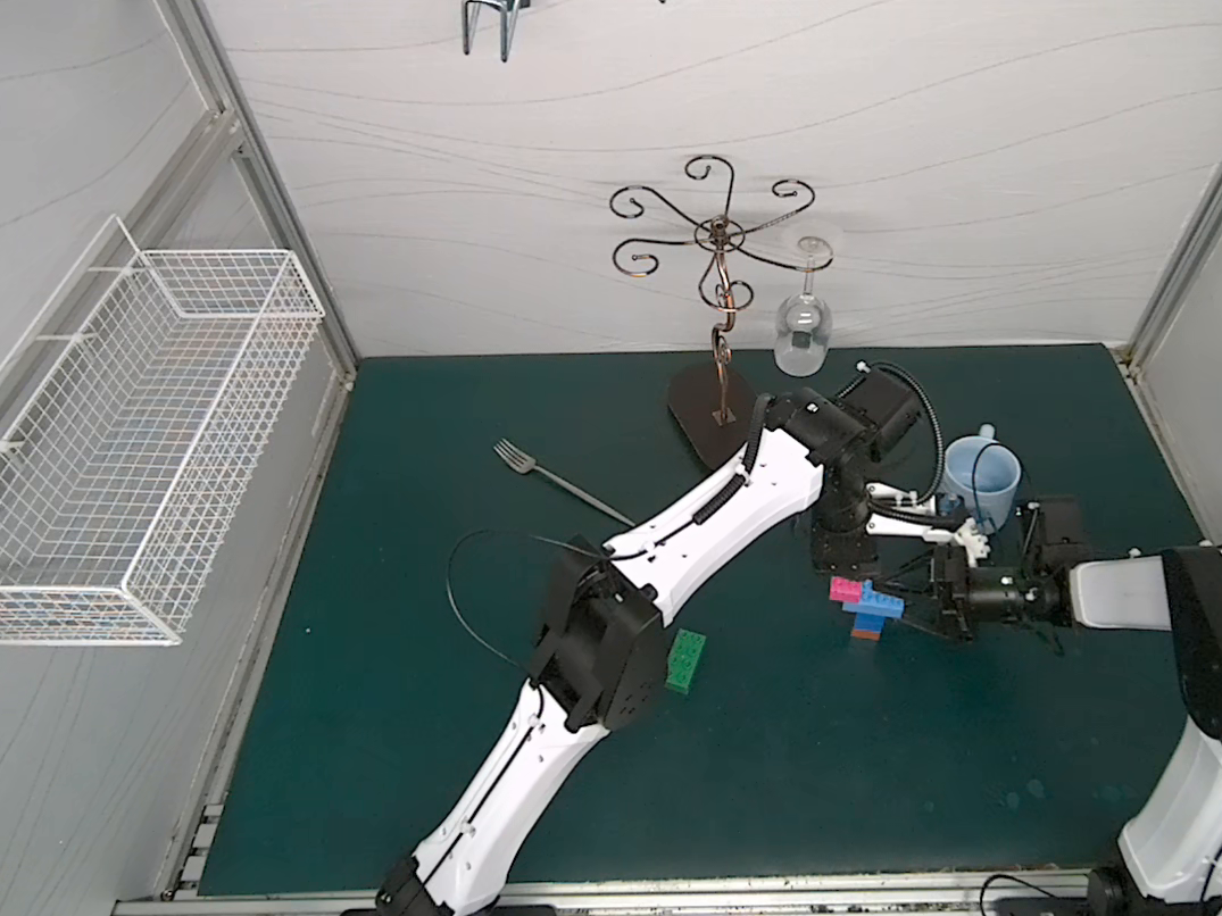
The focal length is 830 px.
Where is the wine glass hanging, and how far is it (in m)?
(804, 331), 1.001 m
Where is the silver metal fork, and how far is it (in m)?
(515, 457), 1.133 m
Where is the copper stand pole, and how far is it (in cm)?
(720, 240), 91.6 cm
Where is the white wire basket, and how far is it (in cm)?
(96, 476), 69.9 cm
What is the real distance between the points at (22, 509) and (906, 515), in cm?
72.3
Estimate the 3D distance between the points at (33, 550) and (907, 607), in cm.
78.6
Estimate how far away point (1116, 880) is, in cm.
68.1
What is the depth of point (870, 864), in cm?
80.4
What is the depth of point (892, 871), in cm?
80.4
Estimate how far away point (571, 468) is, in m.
1.117
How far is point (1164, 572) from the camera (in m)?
0.576
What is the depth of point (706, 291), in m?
0.847
